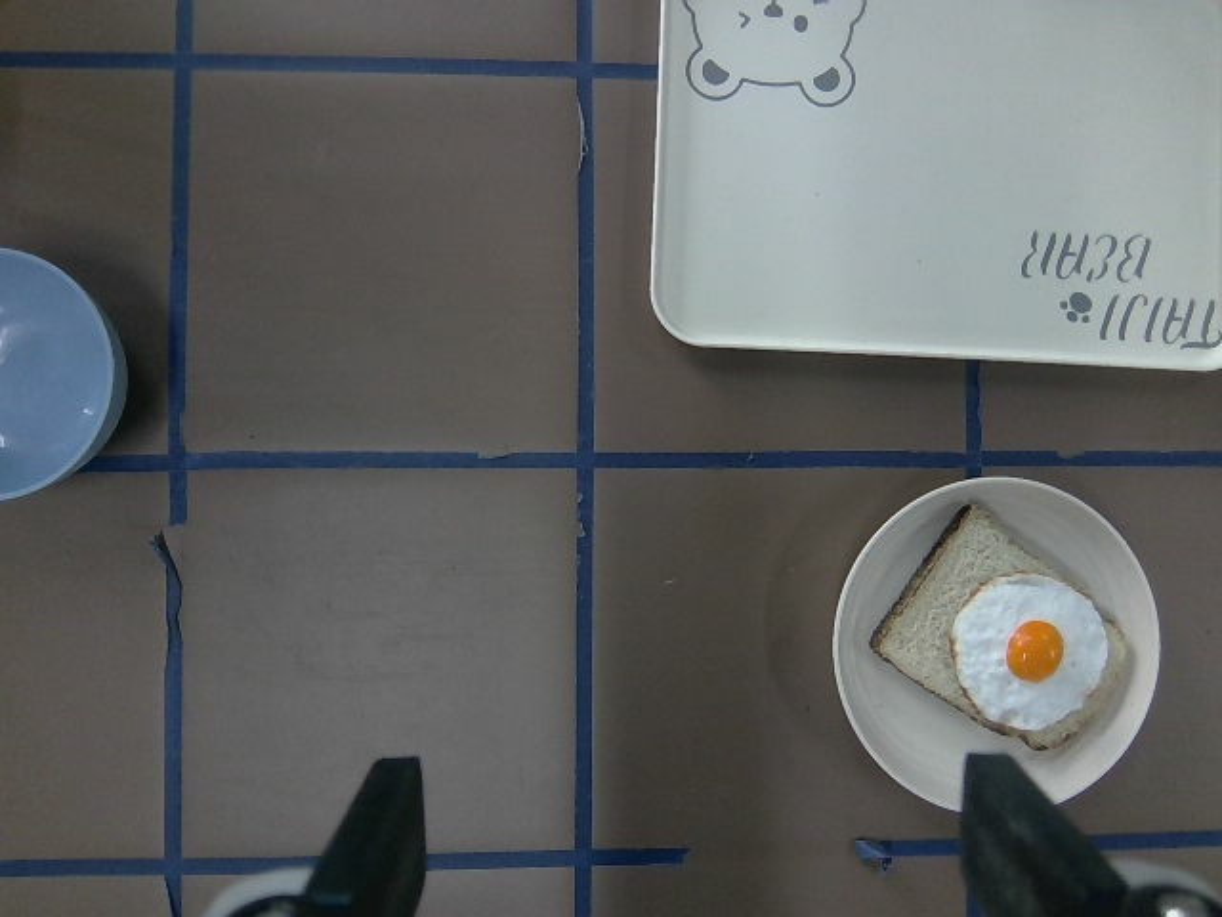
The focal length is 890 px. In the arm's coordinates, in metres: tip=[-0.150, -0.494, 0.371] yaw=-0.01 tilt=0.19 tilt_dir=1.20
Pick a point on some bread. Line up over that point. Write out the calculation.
Bread: at (974, 553)
Going straight down, the gripper lands at: (602, 598)
Error right in the image ≈ 0.221 m
Error up in the image ≈ 0.023 m
Image right, in the arm's axes = (cos(yaw), sin(yaw)) = (cos(-0.01), sin(-0.01)) = (1.000, -0.010)
Image up, in the arm's axes = (-sin(yaw), cos(yaw)) = (0.010, 1.000)
Move = error right * image right + error up * image up = 0.221 * (1.000, -0.010) + 0.023 * (0.010, 1.000) = (0.221, 0.021) m
Target = tip + move = (-0.150, -0.494) + (0.221, 0.021) = (0.071, -0.473) m
Distance to move = sqrt(0.221^2 + 0.021^2) = 0.222 m
Lined up before moving (within 0.02 m)? 0.222 >= 0.02, so no
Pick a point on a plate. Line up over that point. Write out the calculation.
Plate: at (913, 734)
Going straight down, the gripper lands at: (602, 598)
Error right in the image ≈ 0.185 m
Error up in the image ≈ -0.085 m
Image right, in the arm's axes = (cos(yaw), sin(yaw)) = (cos(-0.01), sin(-0.01)) = (1.000, -0.010)
Image up, in the arm's axes = (-sin(yaw), cos(yaw)) = (0.010, 1.000)
Move = error right * image right + error up * image up = 0.185 * (1.000, -0.010) + (-0.085) * (0.010, 1.000) = (0.184, -0.087) m
Target = tip + move = (-0.150, -0.494) + (0.184, -0.087) = (0.034, -0.581) m
Distance to move = sqrt(0.184^2 + (-0.087)^2) = 0.204 m
Lined up before moving (within 0.02 m)? 0.204 >= 0.02, so no
